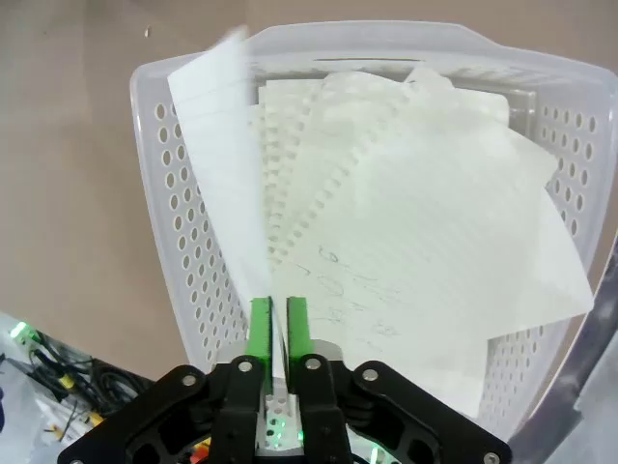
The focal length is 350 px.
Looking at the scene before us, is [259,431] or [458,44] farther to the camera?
[458,44]

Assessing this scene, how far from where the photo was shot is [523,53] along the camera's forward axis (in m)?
0.096

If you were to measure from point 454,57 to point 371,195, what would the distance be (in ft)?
0.299

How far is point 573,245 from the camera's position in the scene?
12.0 centimetres

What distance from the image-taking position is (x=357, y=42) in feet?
0.376

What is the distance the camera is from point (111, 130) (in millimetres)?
236

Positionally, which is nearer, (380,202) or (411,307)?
(380,202)

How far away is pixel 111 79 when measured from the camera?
8.55 inches

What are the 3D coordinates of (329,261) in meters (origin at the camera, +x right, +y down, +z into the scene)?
(0.013, 0.014, 0.220)

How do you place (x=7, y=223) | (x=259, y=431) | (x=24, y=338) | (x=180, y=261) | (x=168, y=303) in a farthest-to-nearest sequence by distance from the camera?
1. (x=24, y=338)
2. (x=7, y=223)
3. (x=168, y=303)
4. (x=180, y=261)
5. (x=259, y=431)

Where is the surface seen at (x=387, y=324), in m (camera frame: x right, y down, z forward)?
(0.053, 0.057, 0.231)

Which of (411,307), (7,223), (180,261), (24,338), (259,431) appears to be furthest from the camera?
(24,338)

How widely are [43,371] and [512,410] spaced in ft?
3.698

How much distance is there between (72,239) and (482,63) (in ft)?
1.205

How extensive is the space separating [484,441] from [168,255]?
0.534 feet

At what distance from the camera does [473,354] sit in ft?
0.733

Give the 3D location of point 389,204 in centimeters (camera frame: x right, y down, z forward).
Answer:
(4.4, -1.9, 18.9)

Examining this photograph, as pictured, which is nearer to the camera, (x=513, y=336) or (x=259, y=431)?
(x=259, y=431)

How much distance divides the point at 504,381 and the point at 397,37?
20.4cm

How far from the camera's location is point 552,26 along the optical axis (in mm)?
137

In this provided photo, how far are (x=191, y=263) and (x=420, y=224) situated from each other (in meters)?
0.131

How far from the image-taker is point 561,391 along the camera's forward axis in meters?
1.231

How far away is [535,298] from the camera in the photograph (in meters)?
0.144
